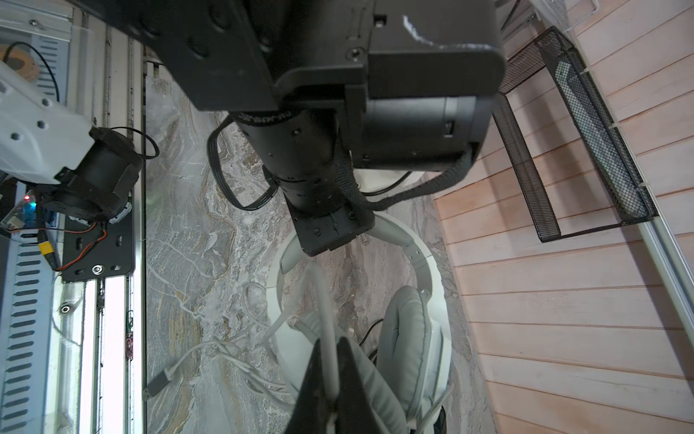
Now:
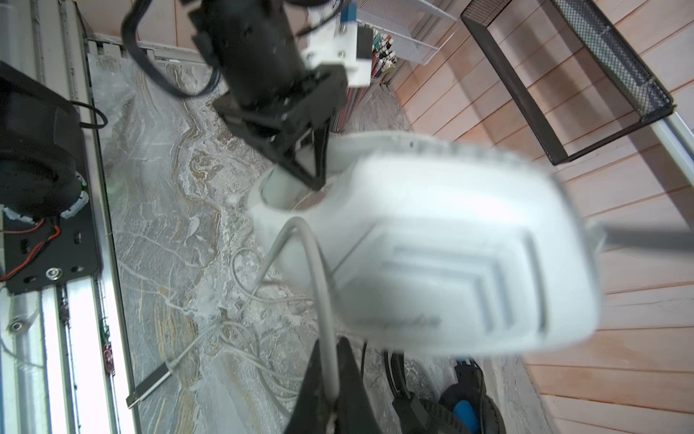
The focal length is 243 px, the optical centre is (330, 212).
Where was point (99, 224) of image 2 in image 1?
[136, 231]
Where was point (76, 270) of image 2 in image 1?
[114, 269]
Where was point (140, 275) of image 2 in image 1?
[163, 279]
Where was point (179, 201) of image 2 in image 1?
[202, 217]
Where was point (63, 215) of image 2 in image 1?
[110, 221]
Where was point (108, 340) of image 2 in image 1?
[131, 329]
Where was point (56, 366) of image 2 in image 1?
[90, 345]
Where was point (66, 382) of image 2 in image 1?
[95, 359]
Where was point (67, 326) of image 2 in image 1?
[101, 313]
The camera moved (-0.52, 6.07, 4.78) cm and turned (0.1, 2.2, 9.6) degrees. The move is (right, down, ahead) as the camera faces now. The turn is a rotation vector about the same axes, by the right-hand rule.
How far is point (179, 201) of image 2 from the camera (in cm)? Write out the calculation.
Same point in image 1: (202, 217)
Lens distortion: small
With the camera's turn undone = (202, 217) rotated by (-0.1, -2.2, -9.6) degrees = (193, 240)
Parallax in y = 240 − 201 = 39 px
Pixels from centre = 240 − 212 = 28 px
Depth = (focal length × move down − pixels from centre × move ahead) / parallax = (243 × 6.07 − 28 × 4.78) / 39 = (1475.01 − 133.84) / 39 = 1341.17 / 39 = 34.4 cm
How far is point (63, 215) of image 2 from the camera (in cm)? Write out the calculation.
Same point in image 1: (110, 221)
Lens distortion: small
With the camera's turn undone = (110, 221) rotated by (-0.1, -2.2, -9.6) degrees = (97, 260)
Parallax in y = 260 − 215 = 45 px
Pixels from centre = 260 − 212 = 48 px
Depth = (focal length × move down − pixels from centre × move ahead) / parallax = (243 × 6.07 − 48 × 4.78) / 45 = (1475.01 − 229.44) / 45 = 1245.57 / 45 = 27.7 cm
